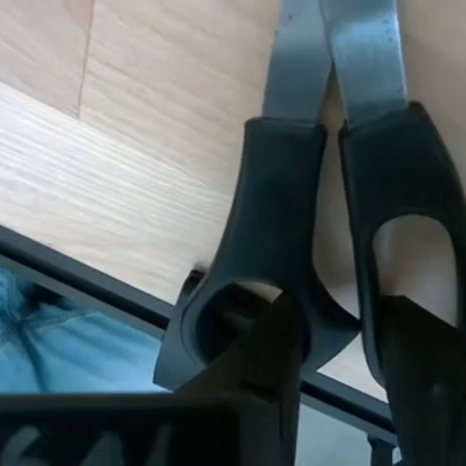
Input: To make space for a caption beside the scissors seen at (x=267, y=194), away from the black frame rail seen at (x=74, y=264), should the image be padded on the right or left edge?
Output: right
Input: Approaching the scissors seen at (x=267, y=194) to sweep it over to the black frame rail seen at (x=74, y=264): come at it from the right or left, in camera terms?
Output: right
